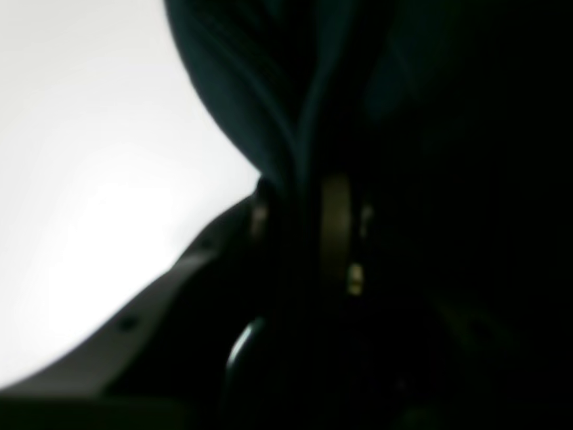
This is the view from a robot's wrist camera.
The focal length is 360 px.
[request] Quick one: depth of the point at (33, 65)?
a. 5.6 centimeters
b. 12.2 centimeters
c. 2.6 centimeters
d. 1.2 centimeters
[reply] b.
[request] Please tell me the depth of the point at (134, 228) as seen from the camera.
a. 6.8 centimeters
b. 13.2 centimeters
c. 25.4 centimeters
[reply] b.
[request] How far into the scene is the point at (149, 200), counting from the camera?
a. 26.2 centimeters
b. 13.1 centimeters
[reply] b.
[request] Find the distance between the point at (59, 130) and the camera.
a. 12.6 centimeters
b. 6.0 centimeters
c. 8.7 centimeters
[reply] a.
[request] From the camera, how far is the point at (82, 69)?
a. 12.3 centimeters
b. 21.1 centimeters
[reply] a.
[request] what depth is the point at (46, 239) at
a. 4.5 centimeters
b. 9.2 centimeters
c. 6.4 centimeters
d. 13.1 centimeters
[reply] d.
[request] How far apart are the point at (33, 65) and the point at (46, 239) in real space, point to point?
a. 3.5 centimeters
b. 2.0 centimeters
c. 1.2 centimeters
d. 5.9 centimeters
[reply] d.
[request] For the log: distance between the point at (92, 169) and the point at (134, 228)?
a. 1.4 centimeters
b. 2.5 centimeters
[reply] b.
